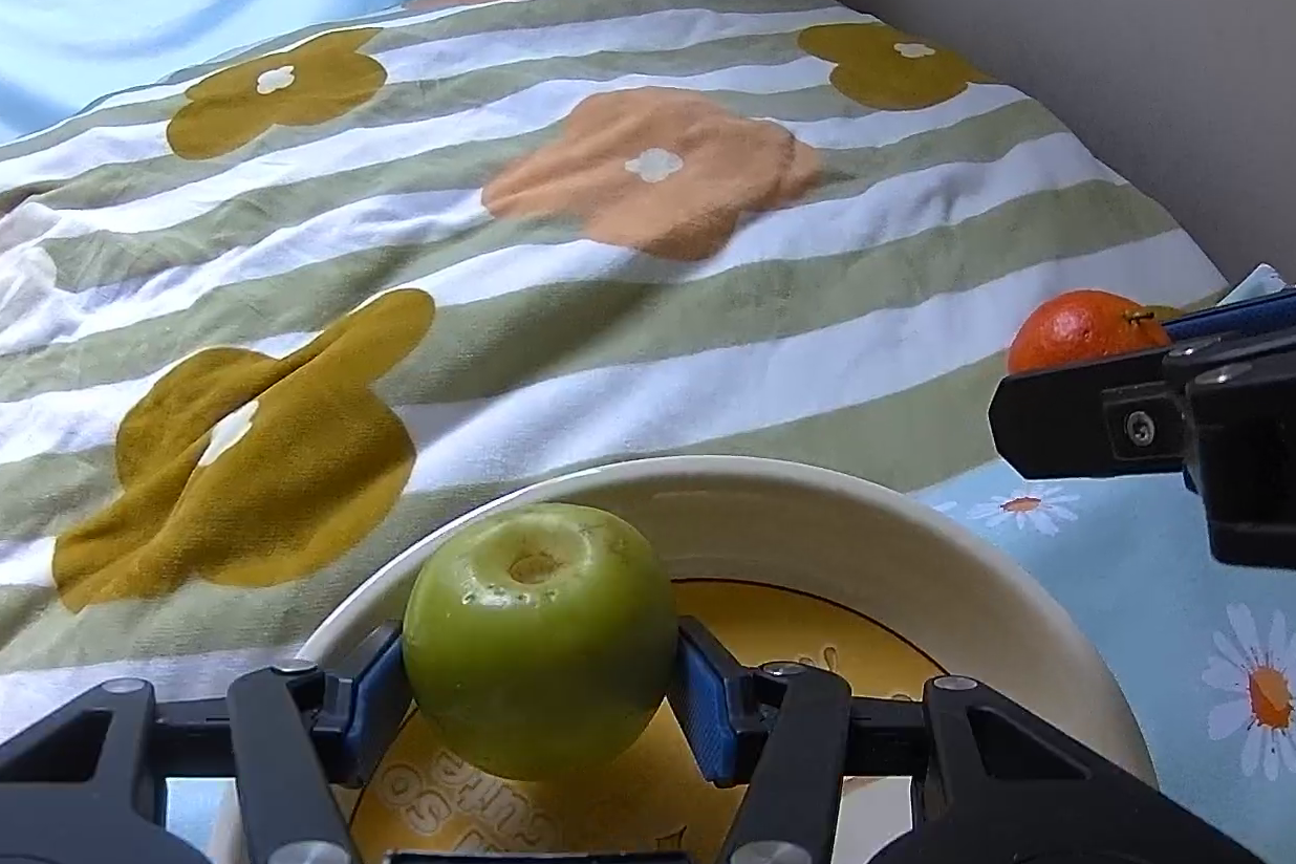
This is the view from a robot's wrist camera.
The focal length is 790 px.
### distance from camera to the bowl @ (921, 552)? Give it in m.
0.166 metres

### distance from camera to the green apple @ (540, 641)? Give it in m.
0.119 metres

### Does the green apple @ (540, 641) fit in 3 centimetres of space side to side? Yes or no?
No

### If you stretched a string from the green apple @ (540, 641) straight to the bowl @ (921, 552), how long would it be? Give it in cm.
10.1 centimetres

